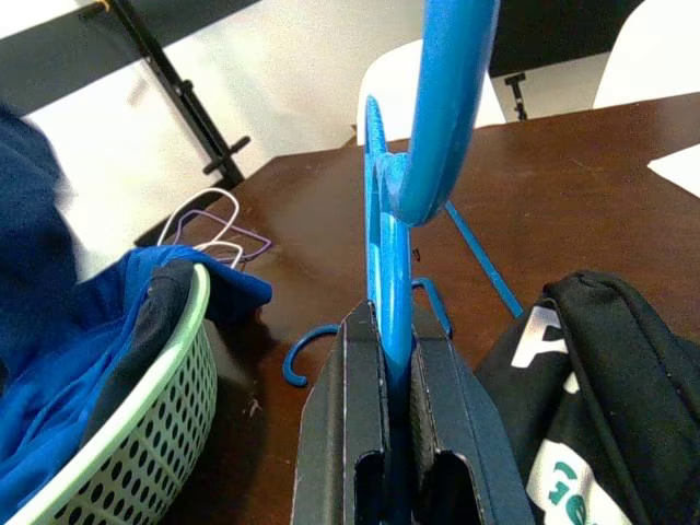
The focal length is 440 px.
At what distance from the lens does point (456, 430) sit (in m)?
0.07

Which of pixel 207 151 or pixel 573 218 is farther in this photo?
pixel 207 151

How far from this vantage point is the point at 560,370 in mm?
211

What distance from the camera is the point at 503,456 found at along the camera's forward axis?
6.4cm

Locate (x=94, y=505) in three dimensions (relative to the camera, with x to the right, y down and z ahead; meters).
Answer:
(-0.111, 0.109, 0.188)

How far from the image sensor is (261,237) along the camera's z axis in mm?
579

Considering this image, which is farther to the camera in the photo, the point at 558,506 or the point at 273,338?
the point at 273,338

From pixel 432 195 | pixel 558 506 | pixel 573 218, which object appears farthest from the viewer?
pixel 573 218

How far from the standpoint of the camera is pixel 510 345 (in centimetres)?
23.7

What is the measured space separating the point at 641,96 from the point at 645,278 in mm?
379

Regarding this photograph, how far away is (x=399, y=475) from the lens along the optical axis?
2.91 inches

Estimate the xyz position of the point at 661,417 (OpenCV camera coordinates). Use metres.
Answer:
(0.119, 0.063, 0.168)

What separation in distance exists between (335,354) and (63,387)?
0.37m

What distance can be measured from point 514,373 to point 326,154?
62.3cm

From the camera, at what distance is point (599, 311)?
20.9 centimetres

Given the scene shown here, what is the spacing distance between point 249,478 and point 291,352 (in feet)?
0.33

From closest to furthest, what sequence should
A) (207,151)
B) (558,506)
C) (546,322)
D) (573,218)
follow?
(558,506) → (546,322) → (573,218) → (207,151)

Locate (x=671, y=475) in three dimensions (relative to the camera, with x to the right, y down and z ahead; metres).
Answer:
(0.114, 0.079, 0.158)

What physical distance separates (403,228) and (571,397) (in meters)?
0.17

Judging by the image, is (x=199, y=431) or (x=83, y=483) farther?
(x=199, y=431)

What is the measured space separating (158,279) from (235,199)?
1.662ft

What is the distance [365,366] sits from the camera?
0.08 meters

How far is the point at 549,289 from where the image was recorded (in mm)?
241
